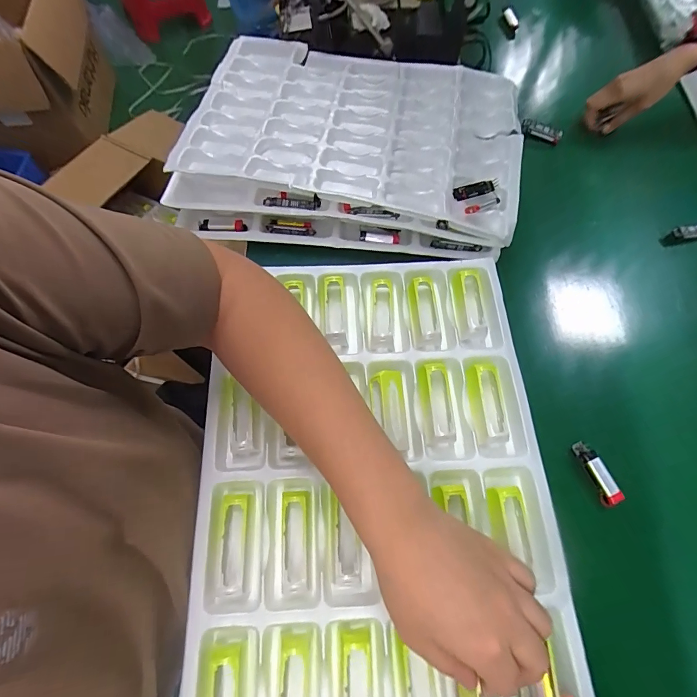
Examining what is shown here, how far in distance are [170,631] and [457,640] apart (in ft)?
0.777

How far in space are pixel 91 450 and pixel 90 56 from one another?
2.595 meters

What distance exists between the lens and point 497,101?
1.900ft

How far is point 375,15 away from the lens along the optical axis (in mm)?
637

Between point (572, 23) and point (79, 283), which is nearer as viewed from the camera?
point (79, 283)

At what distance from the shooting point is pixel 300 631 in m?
0.322

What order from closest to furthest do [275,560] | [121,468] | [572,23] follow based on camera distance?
[121,468], [275,560], [572,23]

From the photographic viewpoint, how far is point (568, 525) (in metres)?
0.519

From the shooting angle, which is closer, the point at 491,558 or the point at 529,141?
the point at 491,558

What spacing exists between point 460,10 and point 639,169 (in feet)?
1.346

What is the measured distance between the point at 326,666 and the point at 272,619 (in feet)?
0.179

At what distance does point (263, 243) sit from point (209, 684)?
1.532 feet

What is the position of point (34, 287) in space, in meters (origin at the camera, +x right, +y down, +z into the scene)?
(-0.155, -0.030, 0.189)

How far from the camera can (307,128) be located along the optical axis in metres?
0.547

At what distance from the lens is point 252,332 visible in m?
0.300

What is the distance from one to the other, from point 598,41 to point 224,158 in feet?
3.652

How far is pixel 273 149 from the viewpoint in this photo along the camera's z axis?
20.56 inches

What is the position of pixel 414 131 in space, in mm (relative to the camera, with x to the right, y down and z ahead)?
(94, -310, 549)

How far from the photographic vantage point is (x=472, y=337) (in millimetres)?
430

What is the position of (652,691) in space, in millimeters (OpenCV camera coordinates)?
(333, 376, 421)

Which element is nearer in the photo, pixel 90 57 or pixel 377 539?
pixel 377 539

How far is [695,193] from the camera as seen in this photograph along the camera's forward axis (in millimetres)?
661

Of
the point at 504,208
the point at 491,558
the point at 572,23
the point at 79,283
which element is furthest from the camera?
the point at 572,23
